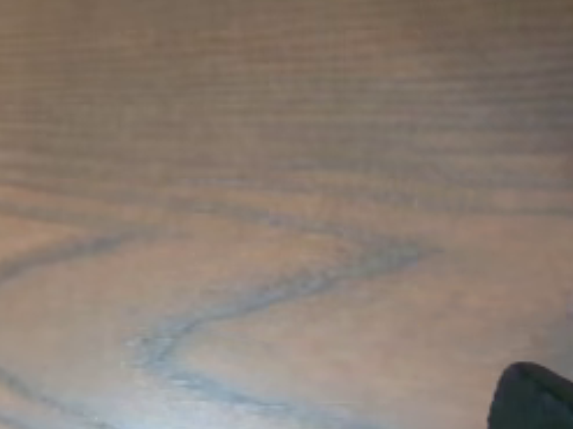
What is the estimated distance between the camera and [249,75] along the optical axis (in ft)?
0.98

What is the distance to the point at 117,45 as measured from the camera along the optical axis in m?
0.32

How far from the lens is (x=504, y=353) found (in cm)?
26.1

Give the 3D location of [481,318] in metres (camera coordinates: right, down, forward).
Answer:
(0.060, 0.033, 0.265)

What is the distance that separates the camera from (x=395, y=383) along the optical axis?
26.8cm

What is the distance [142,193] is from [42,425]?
0.336 ft

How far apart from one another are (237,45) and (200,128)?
37 millimetres

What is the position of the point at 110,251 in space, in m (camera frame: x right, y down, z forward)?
(-0.072, 0.016, 0.303)

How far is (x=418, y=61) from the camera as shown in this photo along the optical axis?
28.2cm

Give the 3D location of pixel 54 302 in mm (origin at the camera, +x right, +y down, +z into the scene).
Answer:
(-96, 37, 306)

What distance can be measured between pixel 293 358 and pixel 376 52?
0.377ft

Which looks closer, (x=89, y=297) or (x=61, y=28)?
(x=89, y=297)

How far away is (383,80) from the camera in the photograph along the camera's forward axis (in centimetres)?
28.4

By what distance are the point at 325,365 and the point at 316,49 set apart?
0.12m

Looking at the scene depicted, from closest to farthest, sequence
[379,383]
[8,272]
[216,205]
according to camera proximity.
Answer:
[379,383] → [216,205] → [8,272]

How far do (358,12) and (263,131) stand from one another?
57mm

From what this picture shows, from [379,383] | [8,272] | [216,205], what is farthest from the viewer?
[8,272]

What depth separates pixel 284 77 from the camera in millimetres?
294

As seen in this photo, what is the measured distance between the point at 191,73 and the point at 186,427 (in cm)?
13.8

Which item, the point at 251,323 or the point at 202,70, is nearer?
the point at 251,323

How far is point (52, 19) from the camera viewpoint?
32.9cm

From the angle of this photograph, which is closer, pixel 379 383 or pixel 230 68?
pixel 379 383

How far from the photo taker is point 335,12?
29.3cm
